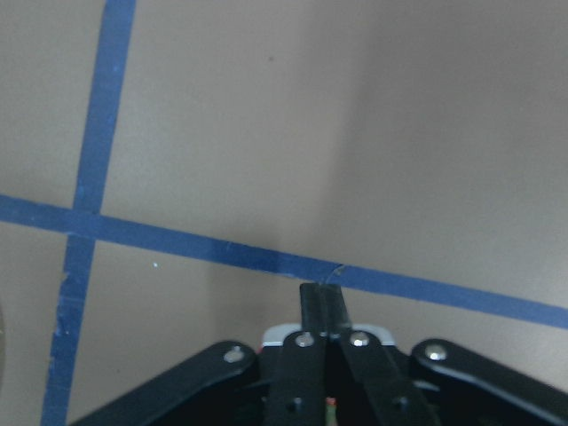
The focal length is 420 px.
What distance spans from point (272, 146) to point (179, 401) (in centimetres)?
9.3

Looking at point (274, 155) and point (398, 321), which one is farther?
point (398, 321)

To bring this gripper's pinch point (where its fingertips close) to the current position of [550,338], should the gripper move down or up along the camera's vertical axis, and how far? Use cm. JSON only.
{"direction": "down", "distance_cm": 2.1}

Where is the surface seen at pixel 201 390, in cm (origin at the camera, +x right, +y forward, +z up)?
(-2.2, 9.9, -4.3)

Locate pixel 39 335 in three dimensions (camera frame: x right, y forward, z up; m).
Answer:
(-0.099, 0.162, -0.048)

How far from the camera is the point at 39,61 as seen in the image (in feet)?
0.46

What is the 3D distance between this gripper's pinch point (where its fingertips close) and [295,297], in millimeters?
17

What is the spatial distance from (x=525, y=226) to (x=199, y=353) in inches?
5.76

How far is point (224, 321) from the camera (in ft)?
0.56

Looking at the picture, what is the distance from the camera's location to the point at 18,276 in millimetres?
155

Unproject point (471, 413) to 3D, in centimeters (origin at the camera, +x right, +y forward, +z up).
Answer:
(4.3, 10.0, -4.9)

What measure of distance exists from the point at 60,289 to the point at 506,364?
0.19 metres

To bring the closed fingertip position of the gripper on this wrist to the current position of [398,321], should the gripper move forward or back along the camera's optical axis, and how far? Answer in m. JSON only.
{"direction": "forward", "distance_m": 0.021}

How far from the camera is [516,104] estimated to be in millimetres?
164

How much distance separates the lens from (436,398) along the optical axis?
8.2cm

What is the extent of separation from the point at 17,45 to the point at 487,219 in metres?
0.19

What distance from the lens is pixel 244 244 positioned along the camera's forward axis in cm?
16.4

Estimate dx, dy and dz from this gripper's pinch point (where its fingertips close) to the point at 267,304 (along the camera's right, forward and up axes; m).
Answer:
(-0.021, 0.012, 0.000)

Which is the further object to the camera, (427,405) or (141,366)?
(141,366)

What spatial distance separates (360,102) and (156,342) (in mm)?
125

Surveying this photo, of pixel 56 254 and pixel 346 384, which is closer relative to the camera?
pixel 346 384

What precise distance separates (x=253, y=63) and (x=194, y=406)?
112 millimetres

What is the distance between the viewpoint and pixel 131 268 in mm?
160

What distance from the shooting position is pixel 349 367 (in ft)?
0.32

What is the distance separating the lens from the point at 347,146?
0.16 m

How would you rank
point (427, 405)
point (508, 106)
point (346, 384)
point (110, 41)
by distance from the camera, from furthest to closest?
1. point (508, 106)
2. point (110, 41)
3. point (346, 384)
4. point (427, 405)

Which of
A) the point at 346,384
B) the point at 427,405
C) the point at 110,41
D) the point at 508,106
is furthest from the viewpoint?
the point at 508,106
